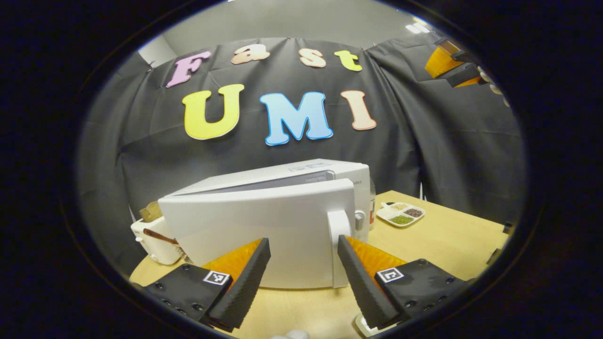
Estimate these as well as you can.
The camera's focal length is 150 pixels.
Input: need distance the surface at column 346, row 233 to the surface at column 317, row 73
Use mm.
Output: approximately 1029 mm
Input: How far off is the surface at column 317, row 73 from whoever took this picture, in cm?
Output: approximately 78.3 cm
